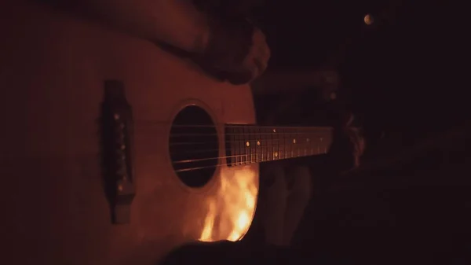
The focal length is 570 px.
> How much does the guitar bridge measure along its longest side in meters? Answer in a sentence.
It comes to about 0.150 m.
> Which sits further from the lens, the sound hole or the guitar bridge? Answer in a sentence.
The sound hole is the more distant one.
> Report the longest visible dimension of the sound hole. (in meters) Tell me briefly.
Roughly 0.104 m at its longest.
